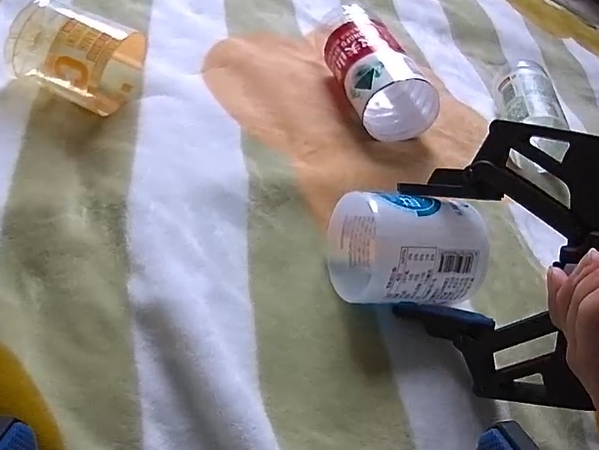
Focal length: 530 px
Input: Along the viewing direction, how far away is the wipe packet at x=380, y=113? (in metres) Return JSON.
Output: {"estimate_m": null}
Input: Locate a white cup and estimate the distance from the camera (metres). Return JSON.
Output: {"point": [408, 256], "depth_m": 0.244}
